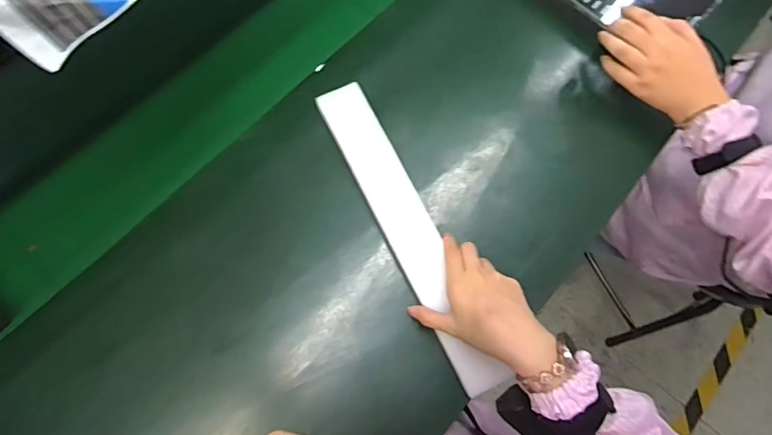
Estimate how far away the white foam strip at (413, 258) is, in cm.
50.3
